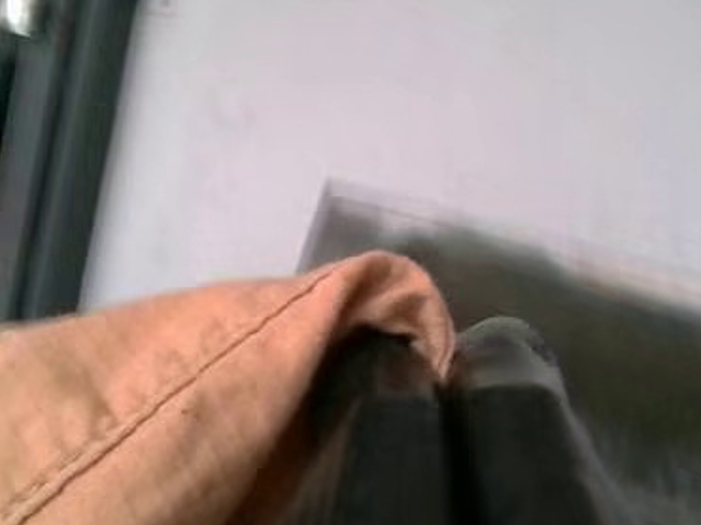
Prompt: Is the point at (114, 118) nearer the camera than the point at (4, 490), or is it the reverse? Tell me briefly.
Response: Should be the point at (4, 490).

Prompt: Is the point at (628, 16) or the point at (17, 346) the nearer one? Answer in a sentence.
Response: It looks like the point at (17, 346) is nearer.

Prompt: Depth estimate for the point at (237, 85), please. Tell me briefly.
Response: About 655 mm from the camera.

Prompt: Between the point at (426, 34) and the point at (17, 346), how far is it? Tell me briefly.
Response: roughly 525 mm

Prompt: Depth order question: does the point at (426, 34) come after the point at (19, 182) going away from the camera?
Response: no

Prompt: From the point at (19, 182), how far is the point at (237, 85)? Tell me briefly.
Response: ~221 mm

